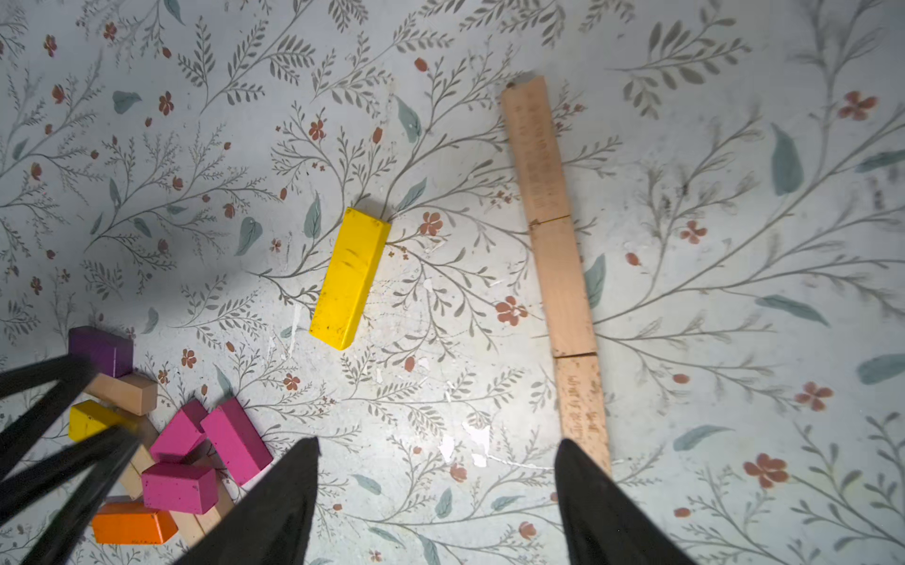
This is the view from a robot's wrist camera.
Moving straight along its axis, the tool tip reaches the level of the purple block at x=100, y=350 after 16.4 cm.
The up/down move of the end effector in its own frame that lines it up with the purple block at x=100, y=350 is 9.5 cm down.
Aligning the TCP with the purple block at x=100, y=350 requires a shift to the left.
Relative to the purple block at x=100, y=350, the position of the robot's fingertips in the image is lower.
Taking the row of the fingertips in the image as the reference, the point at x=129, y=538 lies below it.
